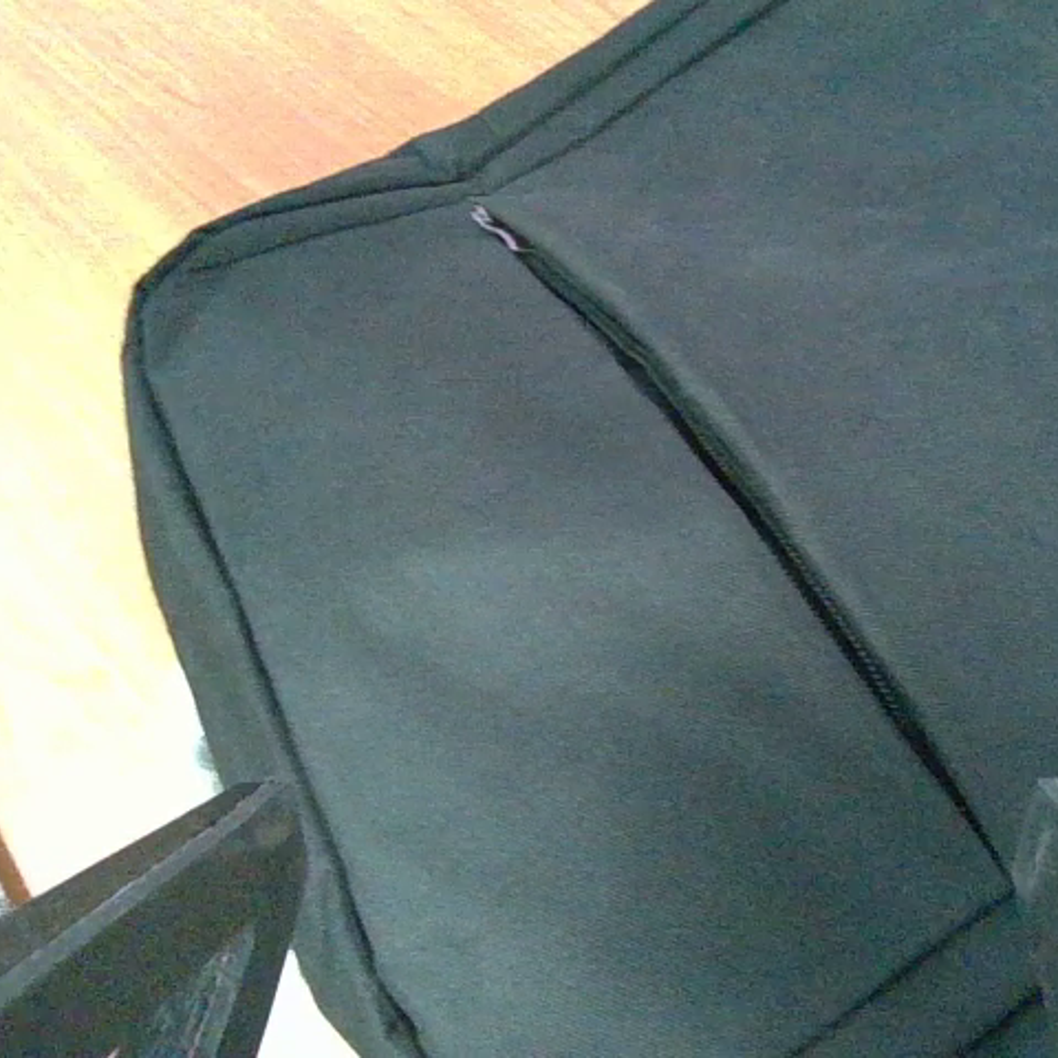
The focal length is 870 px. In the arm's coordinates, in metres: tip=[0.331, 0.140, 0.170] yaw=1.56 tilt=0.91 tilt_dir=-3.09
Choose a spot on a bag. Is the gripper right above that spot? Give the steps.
Bag: at (607, 664)
Spot straight below the gripper: (688, 881)
Offset right in the picture ≈ -0.015 m
Offset up in the picture ≈ 0.040 m
Picture right, in the arm's axes = (cos(yaw), sin(yaw)) = (cos(1.56), sin(1.56)) = (0.011, 1.000)
Picture up, in the arm's axes = (-sin(yaw), cos(yaw)) = (-1.000, 0.011)
Move = offset right × picture right + offset up × picture up = -0.015 × (0.011, 1.000) + 0.040 × (-1.000, 0.011) = (-0.040, -0.015) m
Target = tip + move = (0.331, 0.140) + (-0.040, -0.015) = (0.291, 0.125) m
Length of the move = √((-0.040)² + (-0.015)²) = 0.043 m
Lined up (within 0.02 m)? 0.043 ≥ 0.02, so no
